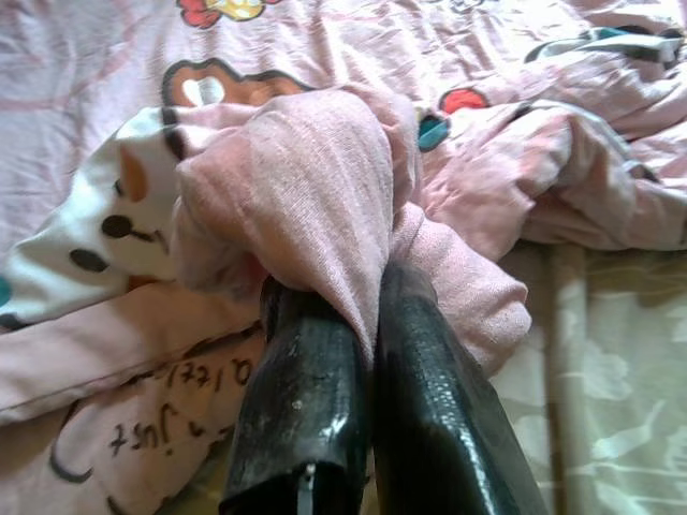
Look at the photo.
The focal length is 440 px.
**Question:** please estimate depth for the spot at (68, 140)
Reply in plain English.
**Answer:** It's 0.356 m away.

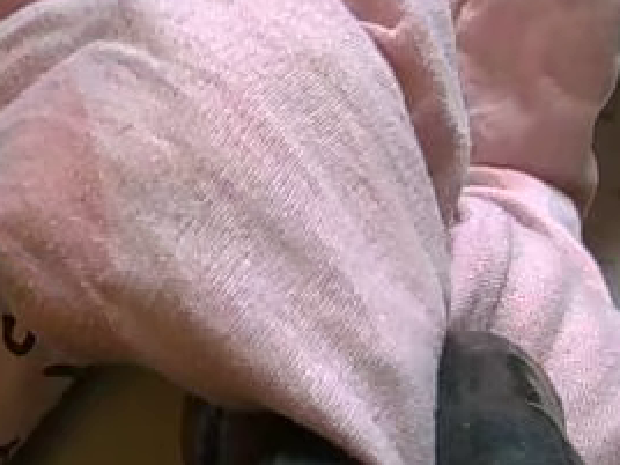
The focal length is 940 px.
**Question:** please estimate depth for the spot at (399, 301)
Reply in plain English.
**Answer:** It's 0.073 m away.

